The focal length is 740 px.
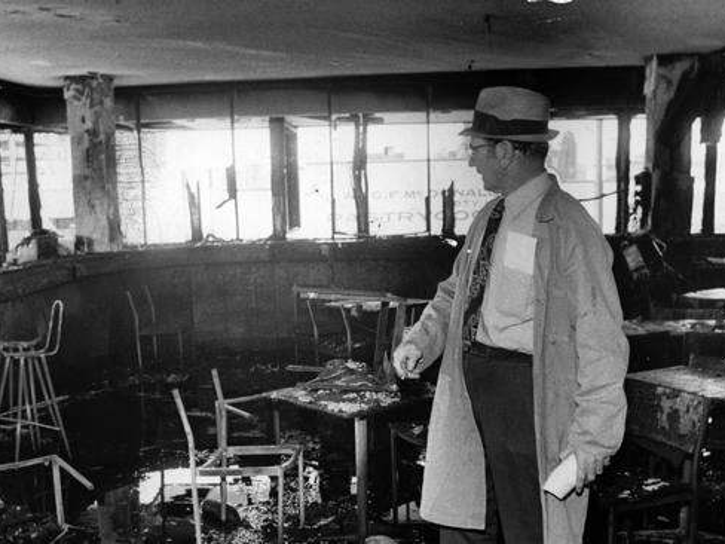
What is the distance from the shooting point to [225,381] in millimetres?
9567

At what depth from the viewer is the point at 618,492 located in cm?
357

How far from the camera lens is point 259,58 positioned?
9.52 m

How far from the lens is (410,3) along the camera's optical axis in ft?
21.8

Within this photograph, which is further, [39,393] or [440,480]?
[39,393]

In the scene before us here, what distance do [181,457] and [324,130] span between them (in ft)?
24.5

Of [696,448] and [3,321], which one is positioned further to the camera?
[3,321]

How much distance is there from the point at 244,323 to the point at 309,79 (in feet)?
12.9

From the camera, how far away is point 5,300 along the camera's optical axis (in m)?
8.10

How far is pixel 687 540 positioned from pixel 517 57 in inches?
289

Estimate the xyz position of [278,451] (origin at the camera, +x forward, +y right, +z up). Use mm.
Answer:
(4620, -519, -1114)

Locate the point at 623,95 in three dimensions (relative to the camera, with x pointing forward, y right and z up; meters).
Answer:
(11.17, 4.04, 2.73)

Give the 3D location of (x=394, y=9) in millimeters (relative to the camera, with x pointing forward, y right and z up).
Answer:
(6870, 301, 2450)

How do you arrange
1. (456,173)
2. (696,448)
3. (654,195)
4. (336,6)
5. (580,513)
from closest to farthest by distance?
(580,513) < (696,448) < (336,6) < (654,195) < (456,173)

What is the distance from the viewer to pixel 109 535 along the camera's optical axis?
194 inches

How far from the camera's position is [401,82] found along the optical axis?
11.5 m

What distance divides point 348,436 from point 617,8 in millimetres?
4778

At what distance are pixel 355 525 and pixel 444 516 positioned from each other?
7.20 feet

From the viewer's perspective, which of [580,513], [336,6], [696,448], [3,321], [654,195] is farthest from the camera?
[654,195]

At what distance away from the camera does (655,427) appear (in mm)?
3736

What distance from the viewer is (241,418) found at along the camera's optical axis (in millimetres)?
7774

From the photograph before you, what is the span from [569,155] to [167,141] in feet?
22.8

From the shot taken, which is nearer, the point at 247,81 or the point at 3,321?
the point at 3,321
